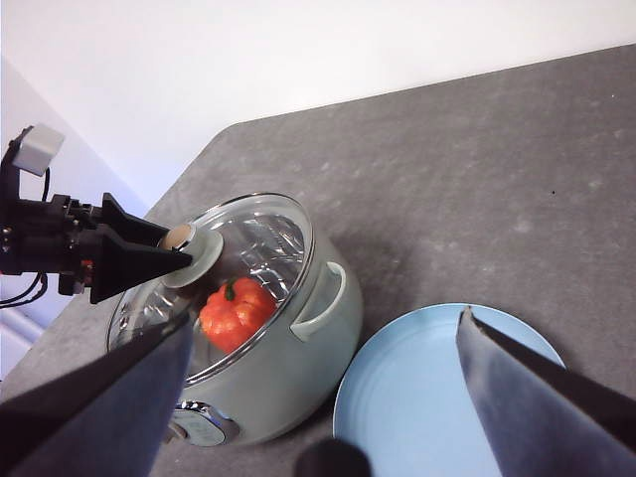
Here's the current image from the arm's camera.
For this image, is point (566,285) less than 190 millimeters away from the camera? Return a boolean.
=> False
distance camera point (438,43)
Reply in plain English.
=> From where the picture was taken, point (438,43) is about 724 millimeters away.
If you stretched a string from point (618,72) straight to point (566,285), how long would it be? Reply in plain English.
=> Between point (618,72) and point (566,285), the distance is 344 millimeters.
